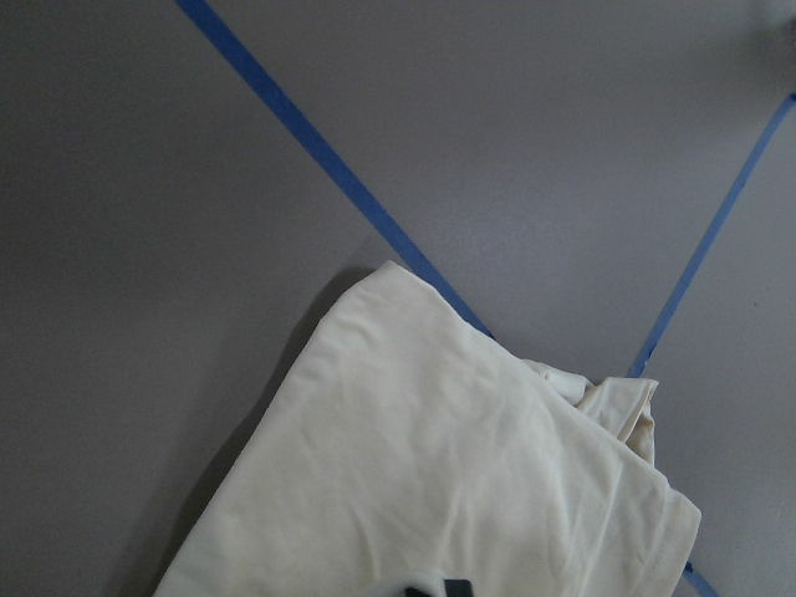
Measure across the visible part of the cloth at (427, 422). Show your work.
Physical size ≈ 12.8 cm
Edge pixels: (427, 285), (427, 569)
Size in the image = 569 - 285 = 284 px
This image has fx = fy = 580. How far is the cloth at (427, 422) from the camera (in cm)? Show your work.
Distance from the camera = focal length × physical size / size in the image = 580 × 12.8 / 284 = 26.1 cm
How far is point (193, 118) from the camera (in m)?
0.231
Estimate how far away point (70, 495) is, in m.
0.208
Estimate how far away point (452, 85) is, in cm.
29.5
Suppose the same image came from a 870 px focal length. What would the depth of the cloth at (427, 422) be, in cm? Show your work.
Distance from the camera = focal length × physical size / size in the image = 870 × 12.8 / 284 = 39.2 cm
